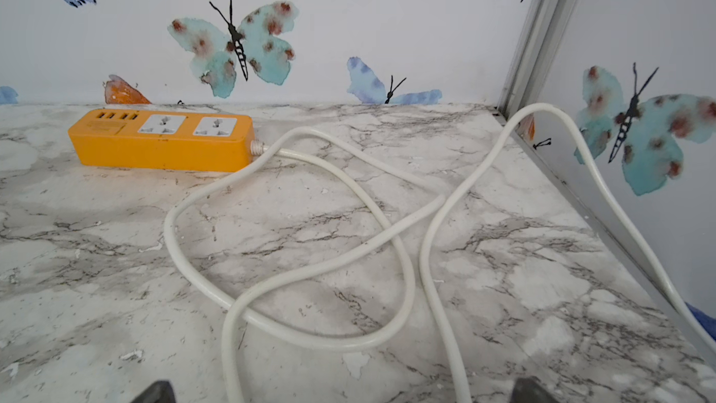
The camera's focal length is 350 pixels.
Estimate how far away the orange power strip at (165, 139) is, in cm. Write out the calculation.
Real size ≈ 16.4 cm
Opposite edges: (69, 135), (255, 143)
Apparent size = sqrt((255 - 69)^2 + (143 - 135)^2) = 186 px
Distance from the camera = focal length * real size / apparent size = 350 * 16.4 / 186 = 30.9 cm
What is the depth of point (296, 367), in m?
0.19
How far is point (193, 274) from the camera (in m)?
0.22
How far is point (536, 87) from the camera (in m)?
0.46
